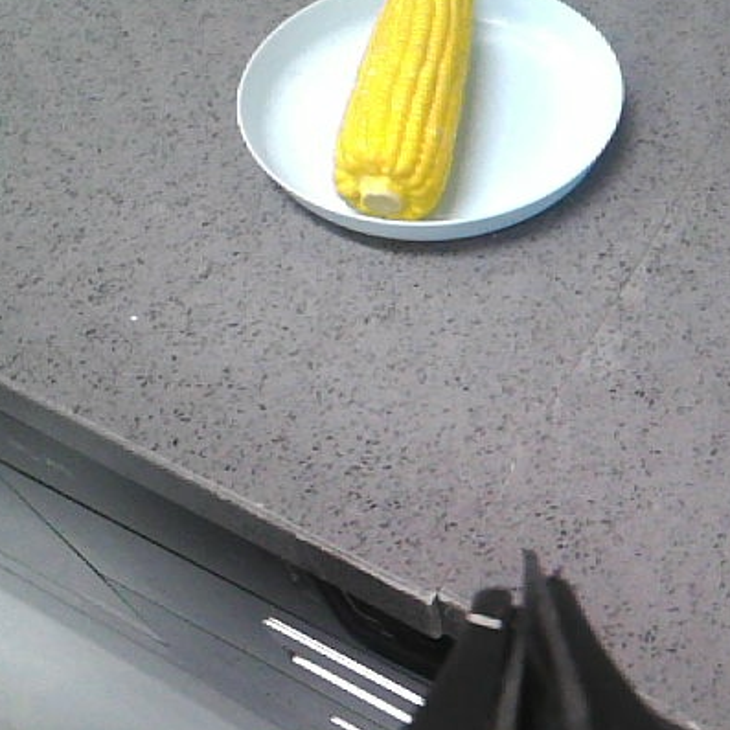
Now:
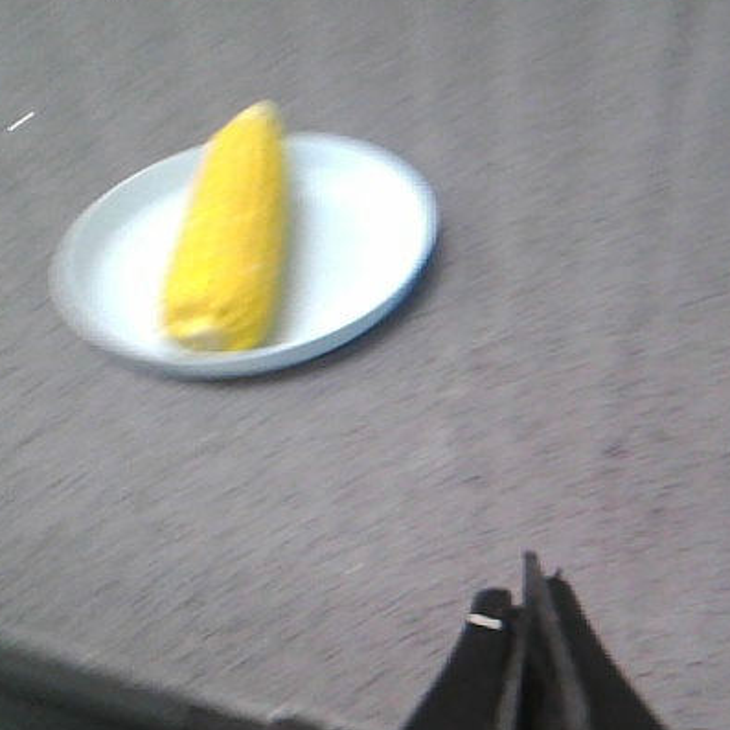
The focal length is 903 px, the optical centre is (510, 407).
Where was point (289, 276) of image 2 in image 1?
[471, 137]
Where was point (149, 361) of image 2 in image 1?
[323, 212]
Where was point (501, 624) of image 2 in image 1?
on the gripper
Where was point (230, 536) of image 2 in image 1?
[394, 411]
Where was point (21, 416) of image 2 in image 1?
[196, 251]
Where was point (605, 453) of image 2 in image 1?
out of view
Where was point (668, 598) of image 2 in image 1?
out of view
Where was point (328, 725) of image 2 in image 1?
hidden
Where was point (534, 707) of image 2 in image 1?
on the gripper
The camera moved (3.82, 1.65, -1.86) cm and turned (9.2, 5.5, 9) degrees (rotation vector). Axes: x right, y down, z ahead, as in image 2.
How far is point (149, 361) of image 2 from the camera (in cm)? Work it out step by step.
In image 1: (323, 212)
Lens distortion: small
With the camera's turn undone = (323, 212) rotated by (-9.2, -5.5, -9) degrees = (218, 395)
Shift in x = 218 - 149 = 69 px
Pixels from centre = 218 - 510 = -292 px
Depth = (focal length × move right - pixels from centre × move ahead) / shift = (903 × 3.82 - (-292) × (-1.86)) / 69 = (3449.46 - 543.12) / 69 = 2906.34 / 69 = 42.1 cm
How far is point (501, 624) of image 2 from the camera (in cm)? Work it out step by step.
In image 1: it moves with the camera, so can't triangulate
Estimated depth ≈ 10.0 cm
